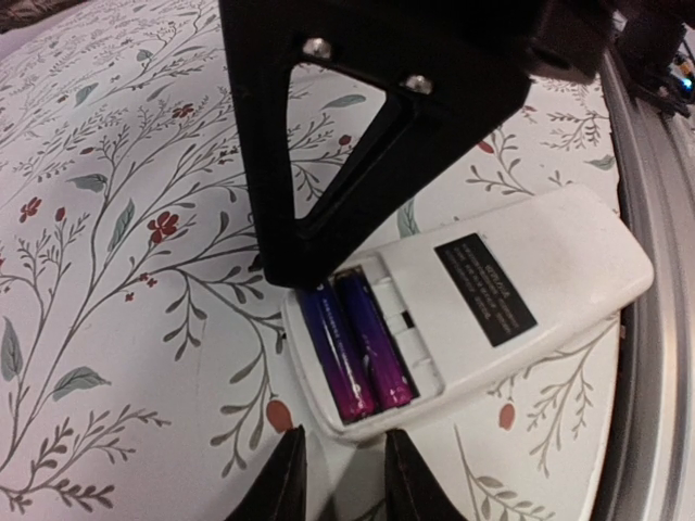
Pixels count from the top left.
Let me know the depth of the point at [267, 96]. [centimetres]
6.5 centimetres
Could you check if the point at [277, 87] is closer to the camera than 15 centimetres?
yep
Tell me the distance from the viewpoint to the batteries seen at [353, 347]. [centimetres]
10.0 centimetres
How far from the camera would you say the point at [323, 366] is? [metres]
0.098 metres
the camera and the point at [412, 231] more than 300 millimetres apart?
nope
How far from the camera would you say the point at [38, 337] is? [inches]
4.4 inches
